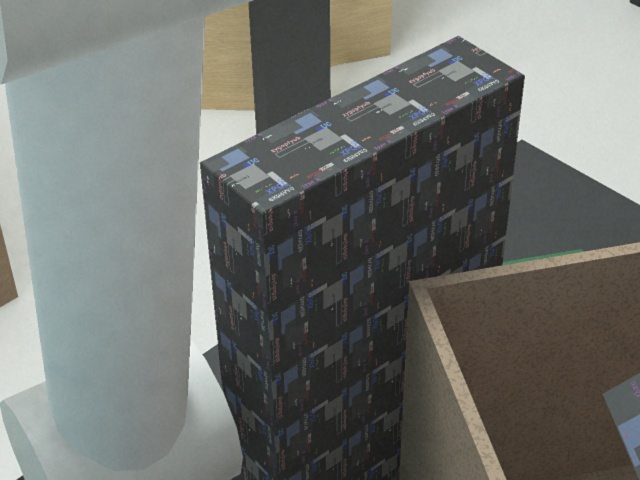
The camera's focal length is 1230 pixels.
Input: Find the distance between the box seen at column 351, row 253 and pixel column 515, row 243. Reply in plain English.
Output: The segment joining the box seen at column 351, row 253 and pixel column 515, row 243 has a length of 39.9 centimetres.
Input: What distance is pixel column 414, row 28 from the camera at? Reply in plain English.
Output: Along the camera's viewing axis, pixel column 414, row 28 is 250.0 centimetres out.
Input: How far back from the lens is pixel column 358, row 397? Reply in plain English.
Output: The camera sees pixel column 358, row 397 at a depth of 80.0 centimetres.
Input: Is distance camera to the box seen at column 351, row 253 smaller than 43 centimetres?
Output: No.
Input: Depth reading at pixel column 515, row 243? Reply in plain English.
Output: Pixel column 515, row 243 has a depth from the camera of 107.8 centimetres.
